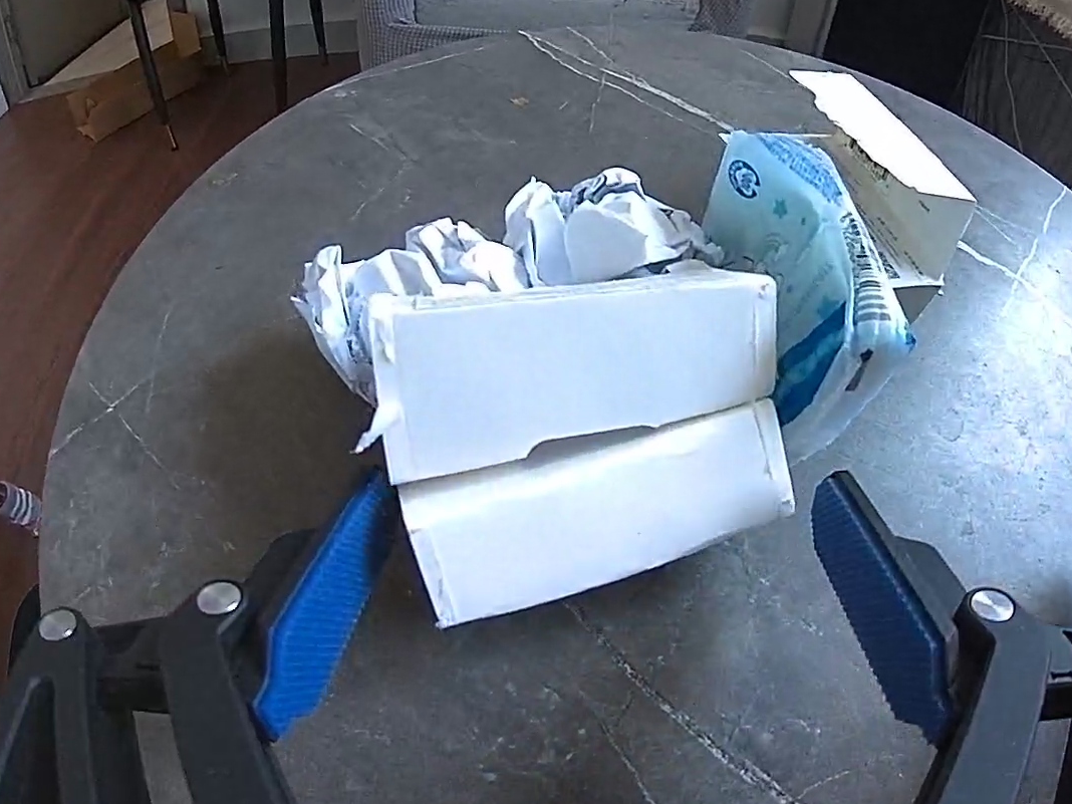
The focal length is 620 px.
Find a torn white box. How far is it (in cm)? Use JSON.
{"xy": [897, 178], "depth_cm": 14.5}
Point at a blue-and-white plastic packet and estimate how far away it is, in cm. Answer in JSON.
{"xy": [807, 268], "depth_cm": 12.7}
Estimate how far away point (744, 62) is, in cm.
33.3
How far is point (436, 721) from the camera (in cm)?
9.7
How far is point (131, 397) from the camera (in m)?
0.135
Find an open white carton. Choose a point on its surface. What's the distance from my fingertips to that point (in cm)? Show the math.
Where the fingertips would meet: pixel (598, 470), depth ~ 13.1 cm
Open white carton: pixel (596, 449), depth ~ 11.0 cm
Forward = object depth - fingertip depth = 11.0 - 13.1 = -2.1 cm
Right of the fingertips ~ 0.0 cm
Down from the fingertips ~ -0.9 cm
Total distance = sqrt(forward**2 + right**2 + down**2) = sqrt((-2.1)**2 + 0.0**2 + (-0.9)**2) = 2.3 cm
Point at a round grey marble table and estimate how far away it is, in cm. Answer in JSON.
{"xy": [1058, 409], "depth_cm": 16.9}
